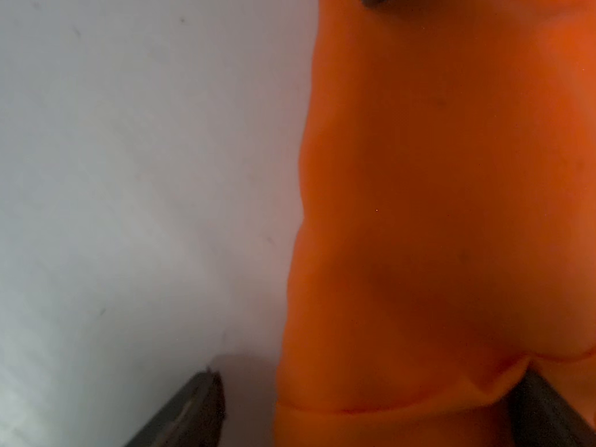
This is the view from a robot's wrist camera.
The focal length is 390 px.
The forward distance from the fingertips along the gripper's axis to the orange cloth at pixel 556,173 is 1.2 in.
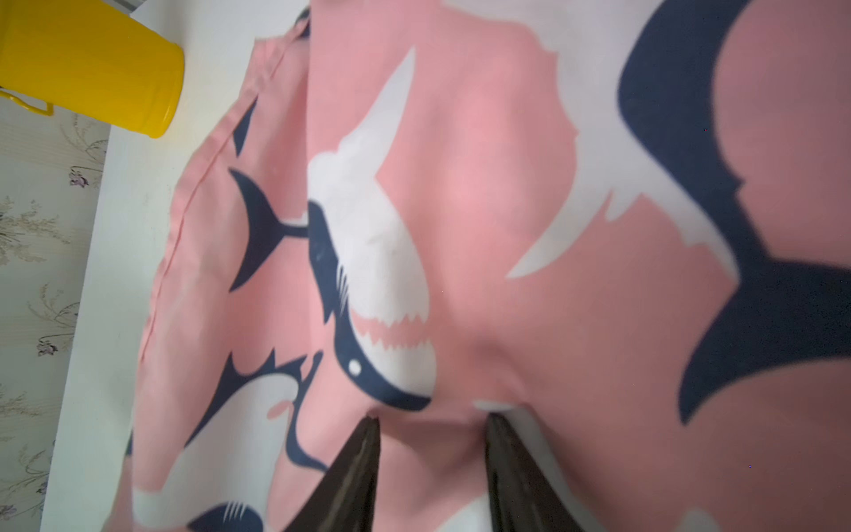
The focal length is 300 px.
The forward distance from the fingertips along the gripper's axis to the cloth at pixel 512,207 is 0.8 in.
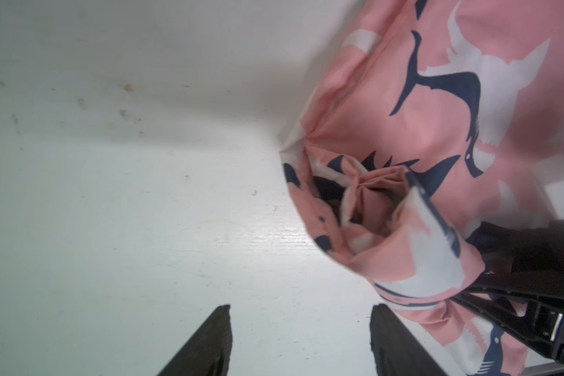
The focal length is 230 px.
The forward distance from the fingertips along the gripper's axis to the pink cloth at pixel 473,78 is 4.8 in.
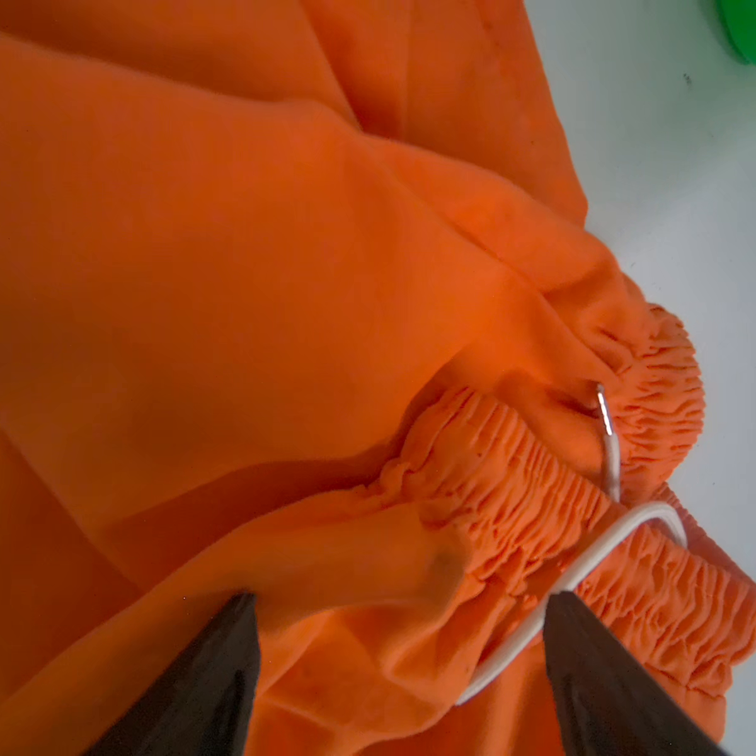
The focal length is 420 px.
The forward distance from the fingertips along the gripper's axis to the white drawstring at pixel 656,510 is 2.0 in.
